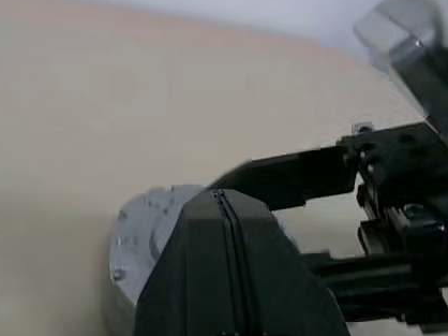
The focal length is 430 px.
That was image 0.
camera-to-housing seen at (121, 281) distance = 16 cm
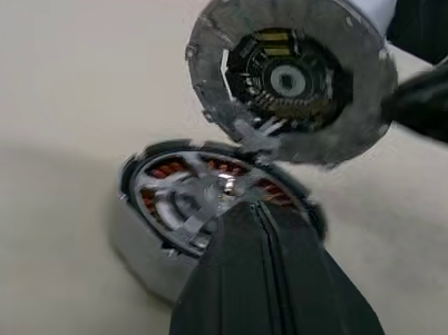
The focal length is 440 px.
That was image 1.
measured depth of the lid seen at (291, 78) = 16 cm
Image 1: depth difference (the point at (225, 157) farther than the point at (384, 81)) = 5 cm
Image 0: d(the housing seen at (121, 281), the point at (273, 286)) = 11 cm
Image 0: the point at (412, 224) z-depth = 15 cm
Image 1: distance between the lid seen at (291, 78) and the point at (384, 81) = 3 cm
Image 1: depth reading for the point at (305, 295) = 6 cm
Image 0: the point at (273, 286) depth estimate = 6 cm
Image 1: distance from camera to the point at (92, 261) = 18 cm
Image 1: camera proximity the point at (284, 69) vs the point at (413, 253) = the point at (284, 69)
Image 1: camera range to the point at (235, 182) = 19 cm
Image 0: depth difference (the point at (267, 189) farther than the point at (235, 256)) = 12 cm
